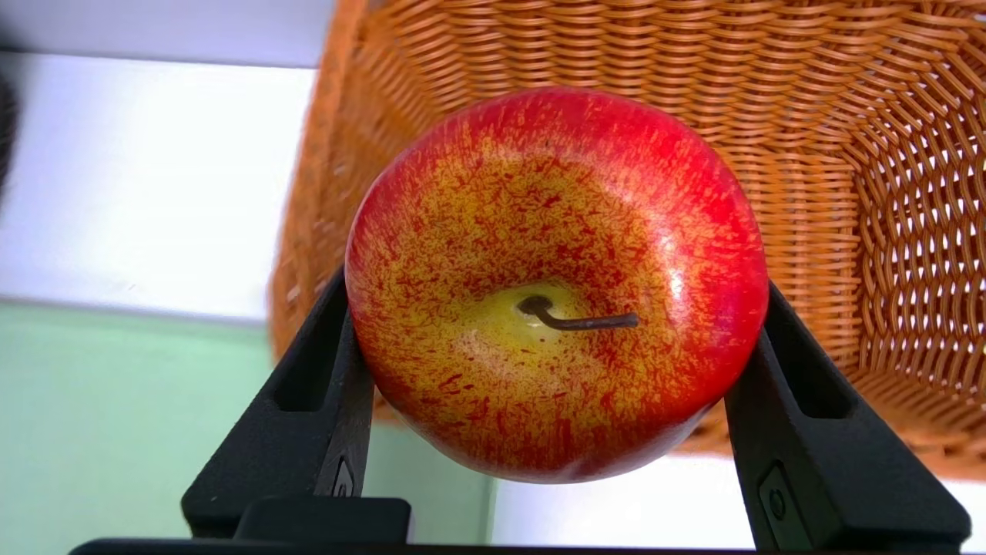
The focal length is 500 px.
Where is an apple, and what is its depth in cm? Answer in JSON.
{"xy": [556, 213], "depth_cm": 7.6}
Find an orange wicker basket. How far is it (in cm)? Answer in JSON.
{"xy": [830, 89], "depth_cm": 23.6}
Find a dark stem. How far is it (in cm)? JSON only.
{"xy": [535, 305], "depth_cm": 8.2}
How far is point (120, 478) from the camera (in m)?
0.256
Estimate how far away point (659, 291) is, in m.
0.076
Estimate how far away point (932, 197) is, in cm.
22.2
